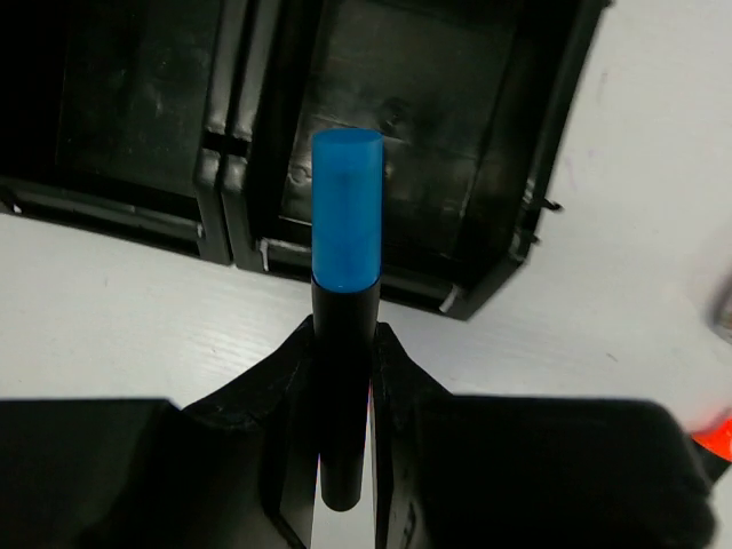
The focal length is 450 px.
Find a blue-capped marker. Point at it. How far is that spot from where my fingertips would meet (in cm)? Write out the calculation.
Where the fingertips would meet: pixel (347, 328), depth ≈ 14.9 cm
Blue-capped marker: pixel (347, 154), depth ≈ 9.0 cm
Ahead = object depth − fingertip depth = 9.0 − 14.9 = -5.9 cm
Right of the fingertips ≈ 0.2 cm
Down from the fingertips ≈ -4.1 cm
Total distance = √(ahead² + right² + down²) = √((-5.9)² + 0.2² + (-4.1)²) = 7.2 cm
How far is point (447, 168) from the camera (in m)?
0.24
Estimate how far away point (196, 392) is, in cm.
26.5
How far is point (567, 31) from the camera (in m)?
0.16
